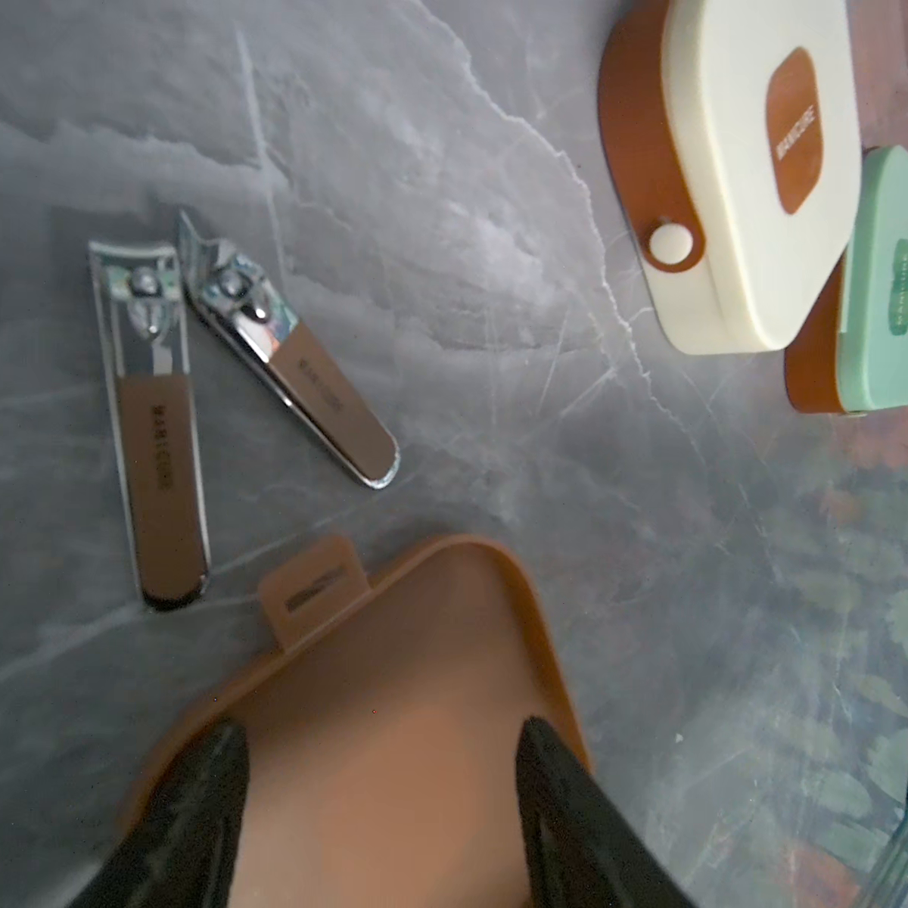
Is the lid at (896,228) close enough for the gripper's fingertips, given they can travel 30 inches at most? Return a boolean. True
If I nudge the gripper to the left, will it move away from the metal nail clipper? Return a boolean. False
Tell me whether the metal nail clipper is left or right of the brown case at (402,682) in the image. Left
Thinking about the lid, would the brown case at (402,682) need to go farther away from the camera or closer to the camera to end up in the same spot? Farther
